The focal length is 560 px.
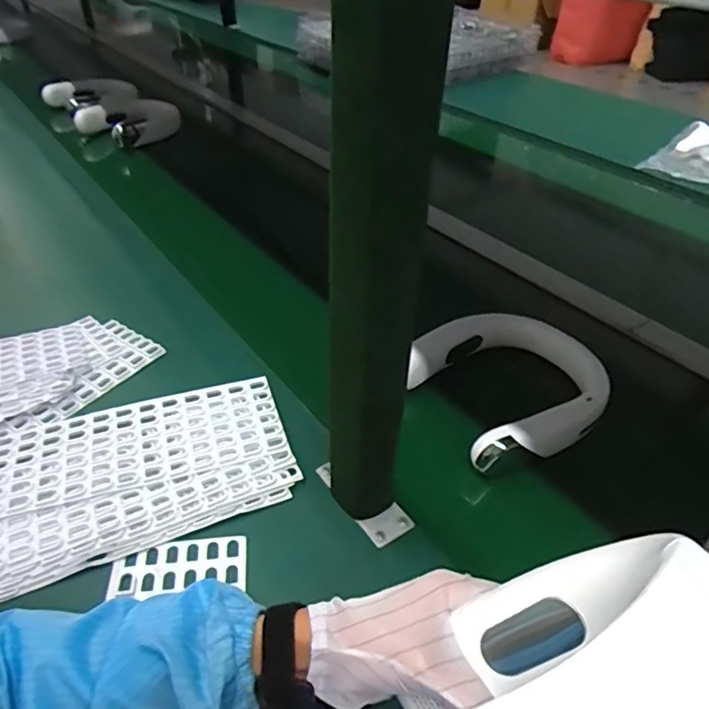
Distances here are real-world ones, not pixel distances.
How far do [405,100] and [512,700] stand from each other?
0.256 m

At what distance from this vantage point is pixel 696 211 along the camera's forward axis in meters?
1.003

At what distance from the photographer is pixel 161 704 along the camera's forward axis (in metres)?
0.315

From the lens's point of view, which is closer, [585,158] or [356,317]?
[356,317]

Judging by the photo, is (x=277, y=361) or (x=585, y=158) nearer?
(x=585, y=158)

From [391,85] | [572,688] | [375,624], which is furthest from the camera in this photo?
[375,624]

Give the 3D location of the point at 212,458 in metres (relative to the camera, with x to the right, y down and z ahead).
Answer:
(-0.134, 0.098, 0.513)

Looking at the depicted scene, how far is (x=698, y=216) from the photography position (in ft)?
3.316

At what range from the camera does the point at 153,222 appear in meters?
1.363

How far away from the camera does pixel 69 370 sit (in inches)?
23.55

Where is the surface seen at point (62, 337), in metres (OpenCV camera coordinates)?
(-0.351, -0.019, 0.648)

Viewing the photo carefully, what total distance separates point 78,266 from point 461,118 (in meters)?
1.053

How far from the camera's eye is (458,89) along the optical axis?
4.624 feet

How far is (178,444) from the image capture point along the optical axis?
20.76 inches

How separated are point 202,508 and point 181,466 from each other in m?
0.048

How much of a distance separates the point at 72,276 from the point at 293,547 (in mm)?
1194

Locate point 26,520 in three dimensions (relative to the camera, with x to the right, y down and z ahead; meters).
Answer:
(-0.282, 0.143, 0.460)

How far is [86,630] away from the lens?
0.329 m

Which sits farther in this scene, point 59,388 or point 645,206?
point 645,206

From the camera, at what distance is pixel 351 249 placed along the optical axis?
346 mm

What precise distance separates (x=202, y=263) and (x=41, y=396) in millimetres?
957

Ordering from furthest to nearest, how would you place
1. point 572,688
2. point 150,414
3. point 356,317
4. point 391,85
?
point 150,414 → point 356,317 → point 391,85 → point 572,688

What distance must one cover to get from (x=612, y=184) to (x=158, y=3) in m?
2.070
